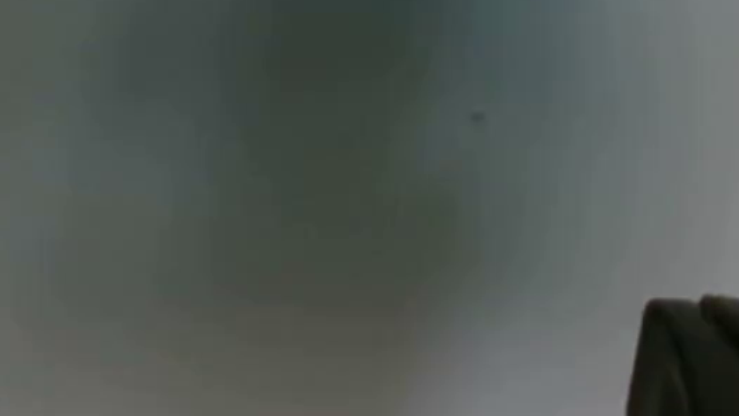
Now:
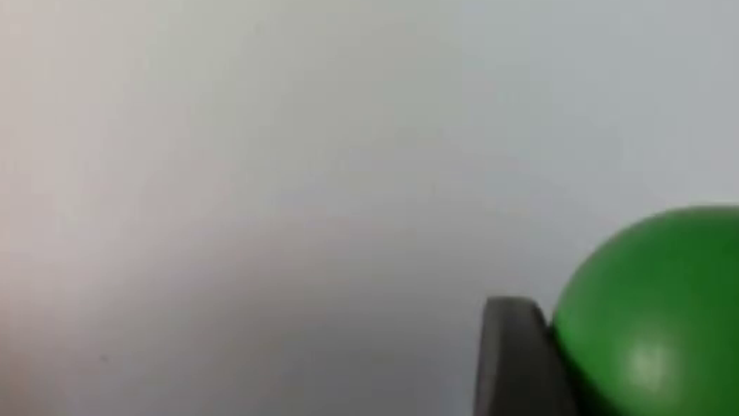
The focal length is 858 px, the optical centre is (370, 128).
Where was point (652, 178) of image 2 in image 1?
out of view
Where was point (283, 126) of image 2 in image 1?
out of view
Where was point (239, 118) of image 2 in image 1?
out of view
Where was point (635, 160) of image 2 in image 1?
out of view
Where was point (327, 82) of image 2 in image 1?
out of view
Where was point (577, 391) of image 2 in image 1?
on the gripper
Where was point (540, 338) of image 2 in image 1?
on the gripper
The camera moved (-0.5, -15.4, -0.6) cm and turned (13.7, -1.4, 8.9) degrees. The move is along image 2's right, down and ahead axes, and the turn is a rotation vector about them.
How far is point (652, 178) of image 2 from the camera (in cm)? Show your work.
Same point in image 1: out of view, so can't triangulate
Depth ~ 28.9 cm
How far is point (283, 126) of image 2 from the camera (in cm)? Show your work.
Same point in image 1: out of view, so can't triangulate
Depth ~ 29.3 cm
